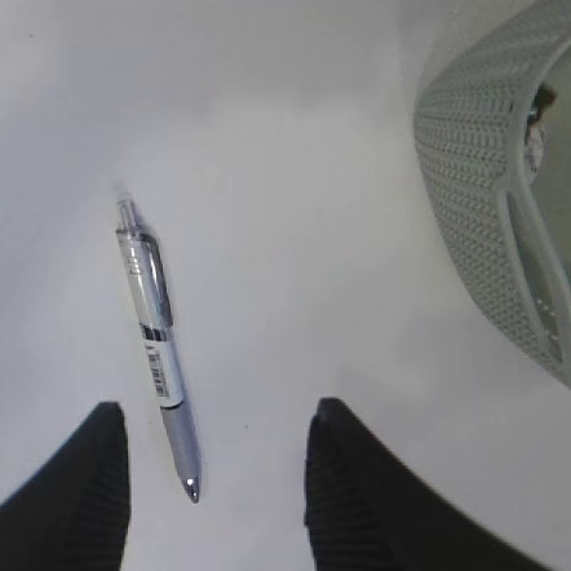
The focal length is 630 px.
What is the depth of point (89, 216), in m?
0.266
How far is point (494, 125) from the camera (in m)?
0.208
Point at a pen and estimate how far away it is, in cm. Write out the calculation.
Position in the image: (158, 342)
Edges: (126, 195), (199, 489)
Size in the image = √((199 - 126)² + (489 - 195)²) = 303 px
Real size ≈ 14.5 cm
Depth = focal length · real size / size in the image = 630 · 14.5 / 303 = 30.1 cm
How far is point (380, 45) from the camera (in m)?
0.273
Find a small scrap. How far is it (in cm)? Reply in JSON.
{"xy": [535, 154], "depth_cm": 28.8}
